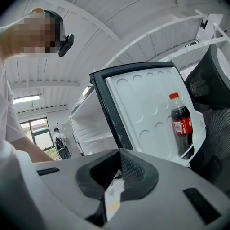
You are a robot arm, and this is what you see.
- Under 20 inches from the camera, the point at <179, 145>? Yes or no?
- yes
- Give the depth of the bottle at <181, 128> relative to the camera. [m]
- 0.148 metres
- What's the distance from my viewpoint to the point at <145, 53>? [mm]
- 795 millimetres
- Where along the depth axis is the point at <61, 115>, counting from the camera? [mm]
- 3052 millimetres
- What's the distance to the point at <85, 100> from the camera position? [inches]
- 12.3 inches
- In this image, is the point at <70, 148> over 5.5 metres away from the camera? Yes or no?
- no
